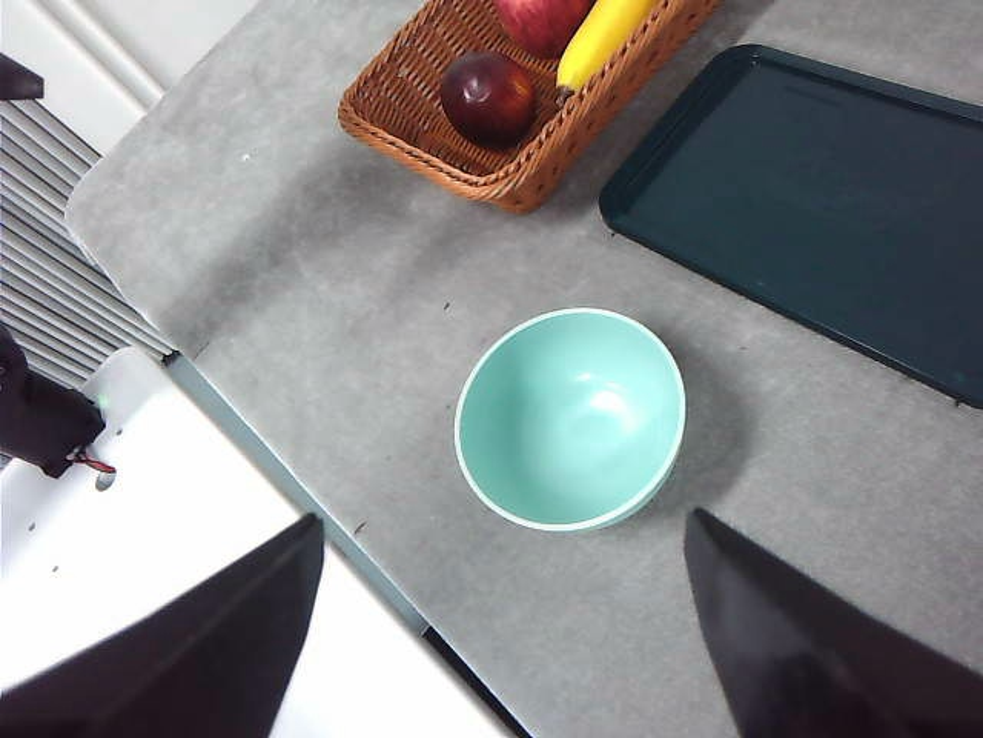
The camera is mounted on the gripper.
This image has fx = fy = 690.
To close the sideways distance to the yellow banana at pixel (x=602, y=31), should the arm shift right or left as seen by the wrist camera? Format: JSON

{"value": "right"}

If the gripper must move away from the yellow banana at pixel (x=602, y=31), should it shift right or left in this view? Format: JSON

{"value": "left"}

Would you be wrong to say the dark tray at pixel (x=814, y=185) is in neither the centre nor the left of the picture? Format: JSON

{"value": "no"}

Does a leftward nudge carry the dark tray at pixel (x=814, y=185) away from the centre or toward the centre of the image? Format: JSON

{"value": "toward the centre"}

